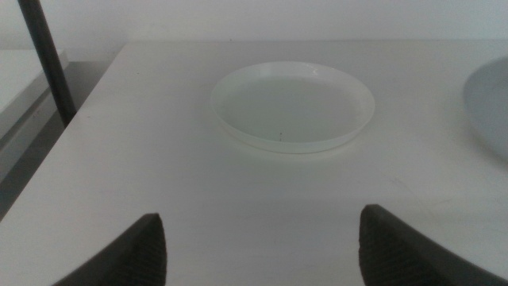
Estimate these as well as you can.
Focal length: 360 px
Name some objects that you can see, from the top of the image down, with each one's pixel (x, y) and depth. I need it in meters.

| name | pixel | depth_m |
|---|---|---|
| gray bowl | [485, 91] | 0.450 |
| black metal pole | [60, 103] | 0.411 |
| white round plate | [285, 107] | 0.420 |

